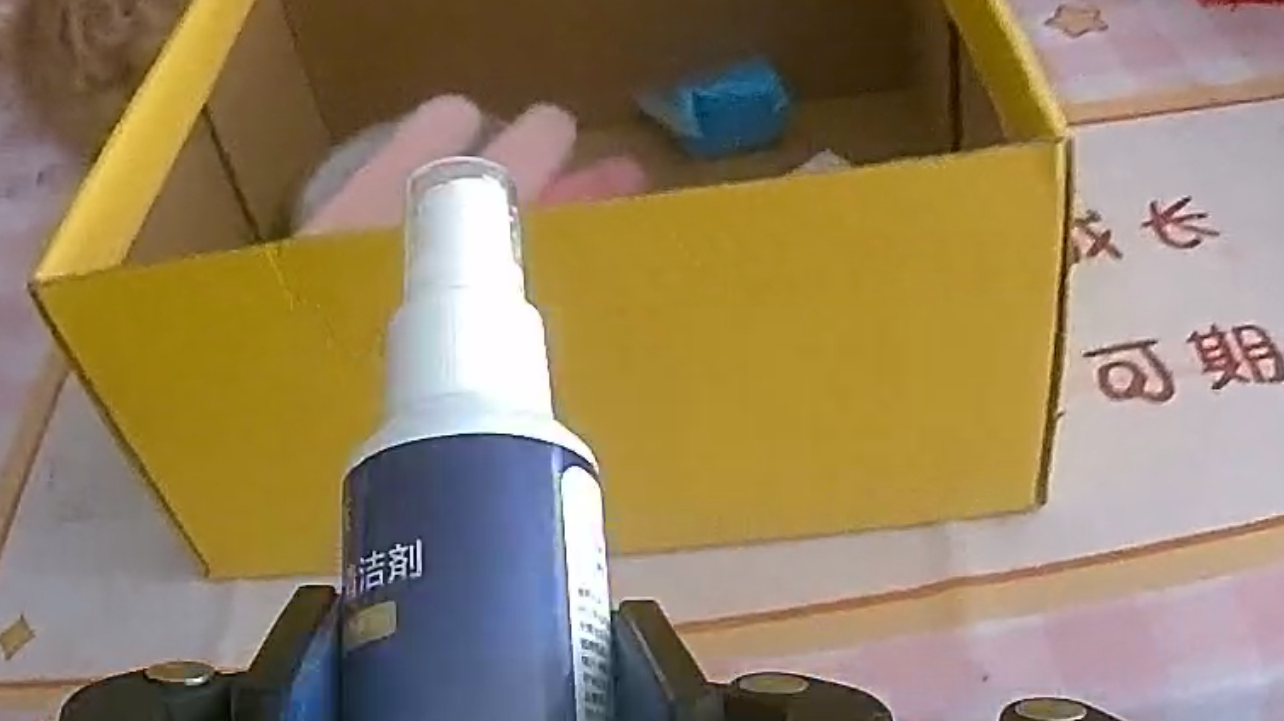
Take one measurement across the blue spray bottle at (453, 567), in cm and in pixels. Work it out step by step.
Real size: about 2.6 cm
Endpoints: (345, 571), (607, 563)
Size in the image = sqrt((607 - 345)^2 + (571 - 563)^2) = 262 px
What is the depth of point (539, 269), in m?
0.269
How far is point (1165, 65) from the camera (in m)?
0.434
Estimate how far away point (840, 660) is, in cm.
29.4
